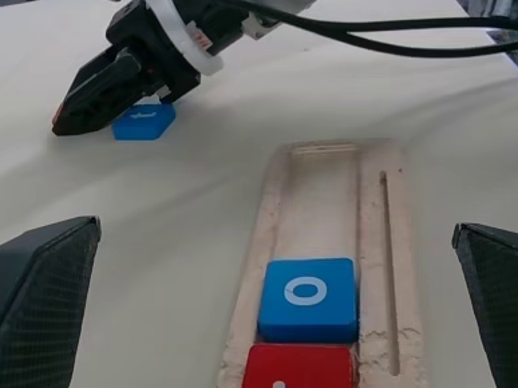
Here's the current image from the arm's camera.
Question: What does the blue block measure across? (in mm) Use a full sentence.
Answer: The physical width of the blue block comes out to 34 mm.

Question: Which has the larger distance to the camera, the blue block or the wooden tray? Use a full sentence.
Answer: Between the blue block and the wooden tray, the object deeper in the scene is the blue block.

